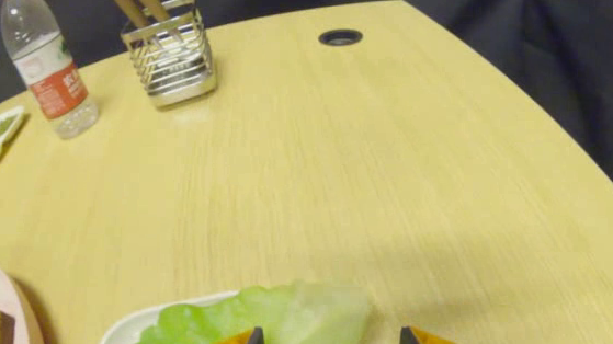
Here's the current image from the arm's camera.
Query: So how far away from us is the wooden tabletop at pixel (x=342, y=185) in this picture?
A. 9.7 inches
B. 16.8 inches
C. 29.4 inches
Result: A.
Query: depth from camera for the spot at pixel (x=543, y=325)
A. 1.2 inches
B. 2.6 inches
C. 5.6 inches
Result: C.
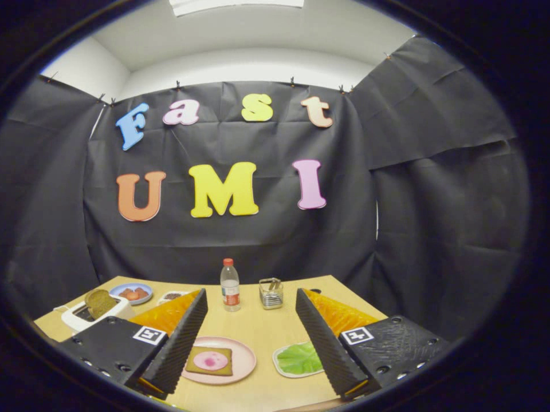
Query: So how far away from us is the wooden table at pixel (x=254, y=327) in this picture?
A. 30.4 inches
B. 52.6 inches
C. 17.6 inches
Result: C.
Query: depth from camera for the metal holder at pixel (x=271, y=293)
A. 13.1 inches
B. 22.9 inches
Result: B.
